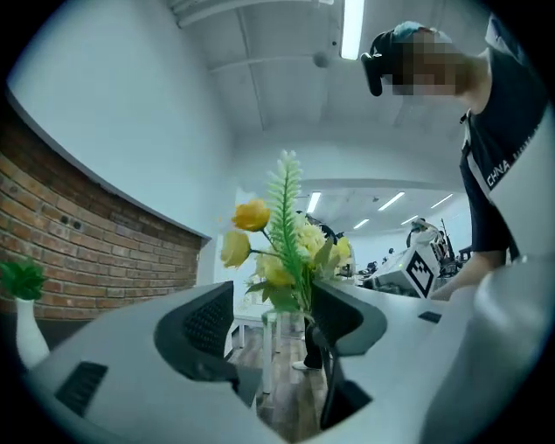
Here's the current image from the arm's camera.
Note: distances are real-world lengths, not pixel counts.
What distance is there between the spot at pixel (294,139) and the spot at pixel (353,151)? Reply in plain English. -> A string stretched from the spot at pixel (294,139) to the spot at pixel (353,151) would measure 0.84 meters.
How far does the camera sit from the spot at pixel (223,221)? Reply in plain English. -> Along the camera's viewing axis, the spot at pixel (223,221) is 1.30 meters out.
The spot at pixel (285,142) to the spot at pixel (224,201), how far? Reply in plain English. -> Taking depth into account, the spot at pixel (285,142) and the spot at pixel (224,201) are 1.19 meters apart.
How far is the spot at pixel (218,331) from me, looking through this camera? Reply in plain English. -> The estimated depth of the spot at pixel (218,331) from the camera is 0.07 meters.
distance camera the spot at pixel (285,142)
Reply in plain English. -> From the lens, the spot at pixel (285,142) is about 1.71 meters away.
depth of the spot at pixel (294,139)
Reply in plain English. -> From the lens, the spot at pixel (294,139) is about 1.71 meters away.
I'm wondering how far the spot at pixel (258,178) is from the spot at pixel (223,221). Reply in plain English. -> From the spot at pixel (223,221) to the spot at pixel (258,178) it is 0.67 meters.
